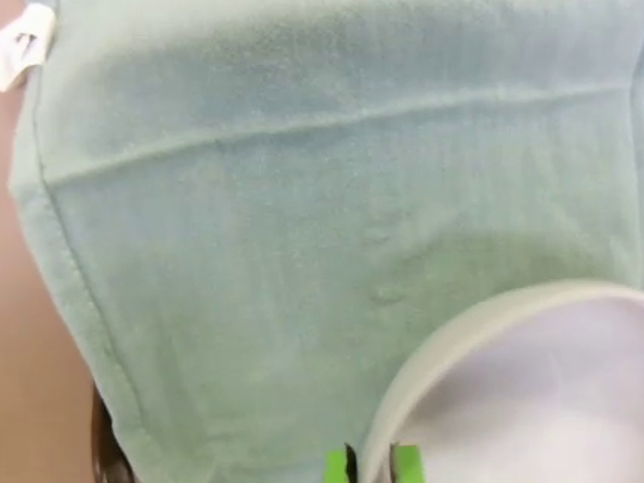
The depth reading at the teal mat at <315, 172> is 155 millimeters.
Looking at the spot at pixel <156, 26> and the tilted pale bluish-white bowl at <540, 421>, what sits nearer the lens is the spot at pixel <156, 26>.
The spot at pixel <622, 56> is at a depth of 150 millimeters.
